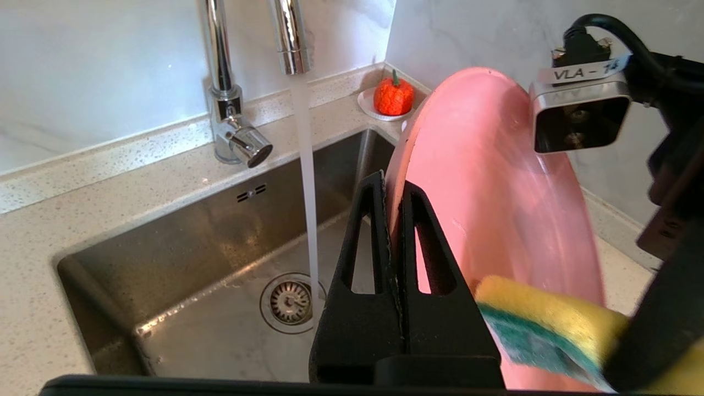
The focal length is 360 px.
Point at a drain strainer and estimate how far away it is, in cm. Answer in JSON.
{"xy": [284, 300], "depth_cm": 67.5}
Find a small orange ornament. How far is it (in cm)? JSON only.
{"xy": [394, 89], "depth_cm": 65.6}
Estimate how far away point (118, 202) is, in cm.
47.7
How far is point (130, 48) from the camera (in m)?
0.429
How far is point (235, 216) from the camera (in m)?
0.589
